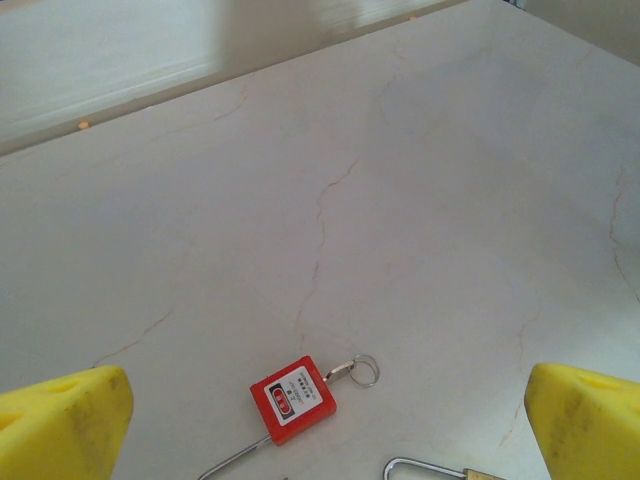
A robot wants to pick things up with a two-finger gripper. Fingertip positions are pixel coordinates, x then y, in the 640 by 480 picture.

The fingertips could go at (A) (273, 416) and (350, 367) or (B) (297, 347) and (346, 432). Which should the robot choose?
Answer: B

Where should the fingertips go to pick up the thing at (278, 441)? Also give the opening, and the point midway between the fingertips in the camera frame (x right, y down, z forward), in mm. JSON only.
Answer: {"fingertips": [[293, 353], [335, 434]], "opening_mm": 61, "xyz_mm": [-5, 104, 268]}

